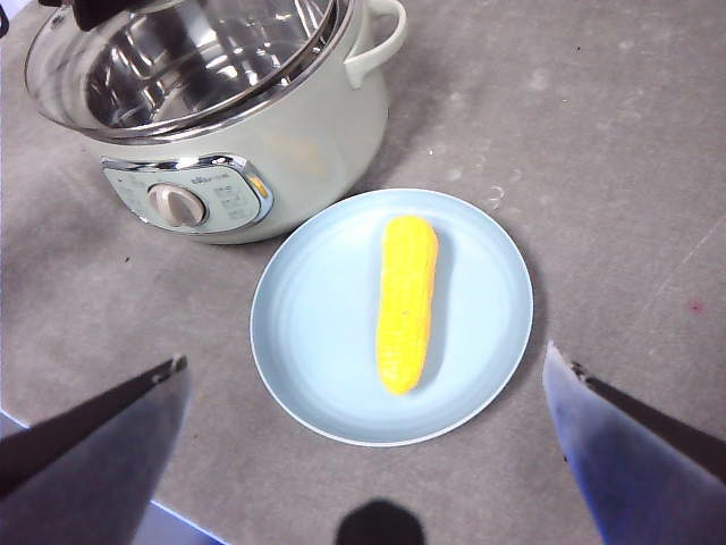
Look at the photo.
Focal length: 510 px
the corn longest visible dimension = 12.9 cm
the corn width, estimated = 3.5 cm
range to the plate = 37.3 cm
